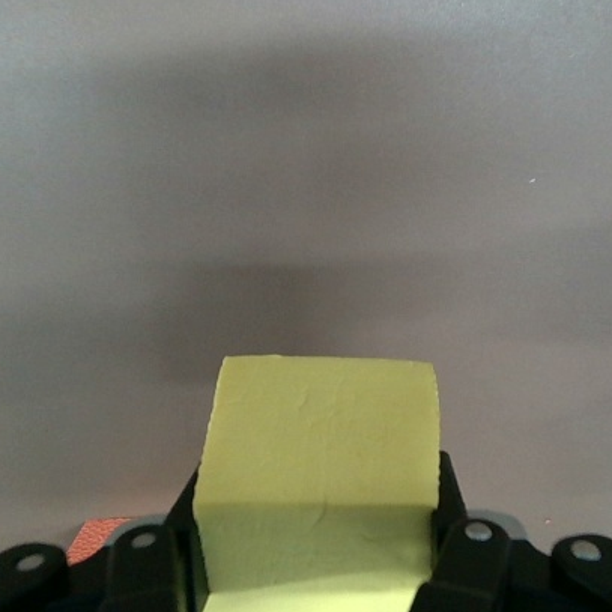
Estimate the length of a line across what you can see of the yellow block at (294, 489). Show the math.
True size ≈ 5.0 cm
Edge pixels: (196, 489), (436, 489)
Size in pixels = 436 − 196 = 240 px
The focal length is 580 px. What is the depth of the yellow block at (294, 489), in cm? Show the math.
Distance = focal length × true size / size in pixels = 580 × 5.0 / 240 = 12.1 cm
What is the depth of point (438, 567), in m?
0.102
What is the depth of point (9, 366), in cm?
33.7
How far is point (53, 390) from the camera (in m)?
0.341
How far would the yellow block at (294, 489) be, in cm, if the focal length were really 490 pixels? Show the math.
Distance = focal length × true size / size in pixels = 490 × 5.0 / 240 = 10.2 cm
